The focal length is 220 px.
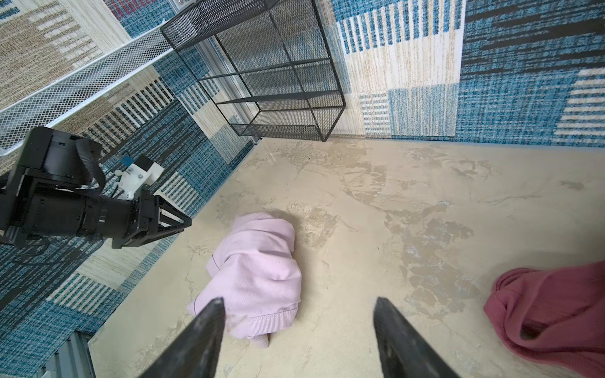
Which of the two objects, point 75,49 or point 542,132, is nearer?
point 542,132

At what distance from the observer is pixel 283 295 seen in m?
0.339

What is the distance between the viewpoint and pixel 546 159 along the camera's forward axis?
36.3cm

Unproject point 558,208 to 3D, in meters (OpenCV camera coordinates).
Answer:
(0.358, 0.025, 0.315)

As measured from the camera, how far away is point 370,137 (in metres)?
0.595

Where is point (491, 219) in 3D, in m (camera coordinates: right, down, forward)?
(0.286, 0.043, 0.339)

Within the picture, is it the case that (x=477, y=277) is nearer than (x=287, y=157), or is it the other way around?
(x=477, y=277)

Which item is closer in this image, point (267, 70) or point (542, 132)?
point (542, 132)

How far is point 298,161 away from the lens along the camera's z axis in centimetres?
63.0

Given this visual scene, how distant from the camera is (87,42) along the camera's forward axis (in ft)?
1.572

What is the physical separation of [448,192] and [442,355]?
23.8 cm

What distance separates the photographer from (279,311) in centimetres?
33.2

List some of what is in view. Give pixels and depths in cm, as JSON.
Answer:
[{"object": "rose-red cloth", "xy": [559, 310], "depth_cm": 23.3}]

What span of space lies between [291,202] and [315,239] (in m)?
0.127

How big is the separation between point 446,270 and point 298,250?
0.802ft

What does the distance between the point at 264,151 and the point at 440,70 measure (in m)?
0.513

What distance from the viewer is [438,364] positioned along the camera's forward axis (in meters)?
0.062

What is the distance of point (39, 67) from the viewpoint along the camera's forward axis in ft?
1.419
